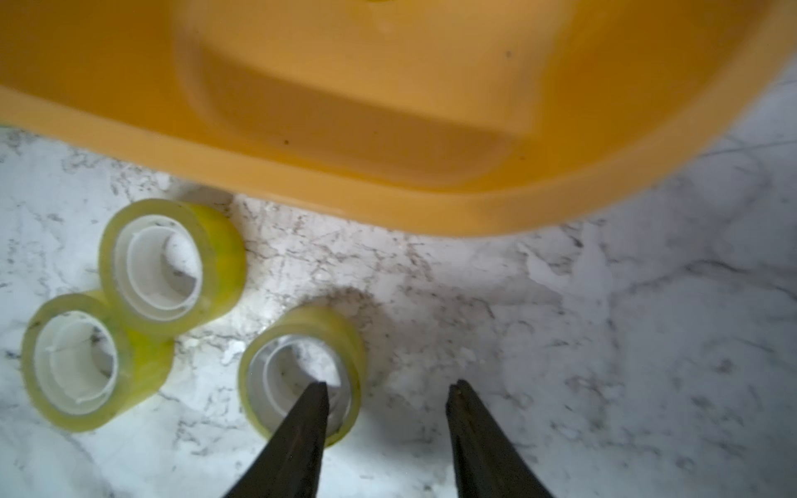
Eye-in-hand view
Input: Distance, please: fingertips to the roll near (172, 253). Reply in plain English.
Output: 10.6 cm from the fingertips.
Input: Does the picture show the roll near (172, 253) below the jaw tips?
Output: No.
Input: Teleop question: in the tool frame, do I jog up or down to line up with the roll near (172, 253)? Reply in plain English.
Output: You'd move up.
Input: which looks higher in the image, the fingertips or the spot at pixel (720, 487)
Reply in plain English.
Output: The fingertips are higher in the image.
